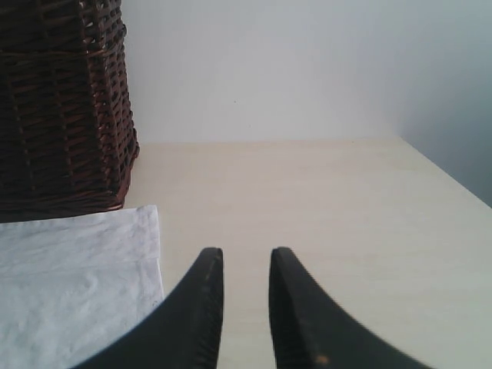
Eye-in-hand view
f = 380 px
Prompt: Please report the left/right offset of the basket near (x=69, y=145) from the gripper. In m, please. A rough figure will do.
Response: Should be 0.19 m to the left.

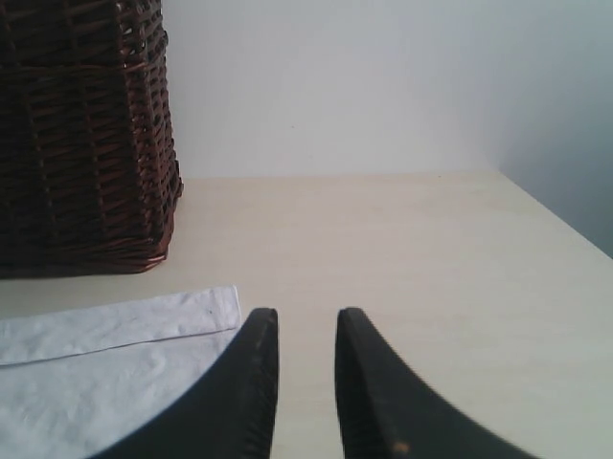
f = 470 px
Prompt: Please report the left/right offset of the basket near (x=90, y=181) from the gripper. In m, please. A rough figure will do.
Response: Should be 0.19 m to the left.

